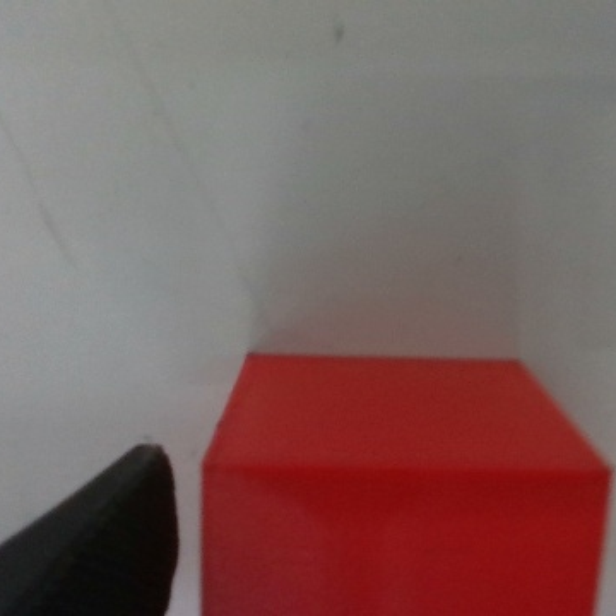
Q: How far is the red cube from the end effector fingertips? Use centimeters.
A: 2.3 cm
